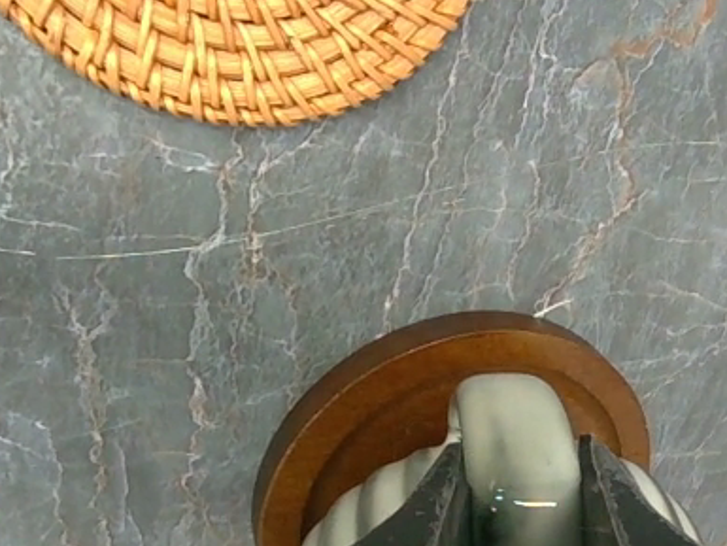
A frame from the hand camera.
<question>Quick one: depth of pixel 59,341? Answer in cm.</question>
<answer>18.3</answer>
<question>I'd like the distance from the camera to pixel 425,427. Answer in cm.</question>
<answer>20.0</answer>
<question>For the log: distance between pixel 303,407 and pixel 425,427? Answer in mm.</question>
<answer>30</answer>
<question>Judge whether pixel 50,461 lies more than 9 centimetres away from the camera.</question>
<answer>yep</answer>
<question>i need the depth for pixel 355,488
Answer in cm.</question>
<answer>19.7</answer>
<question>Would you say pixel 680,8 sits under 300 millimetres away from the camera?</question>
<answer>yep</answer>
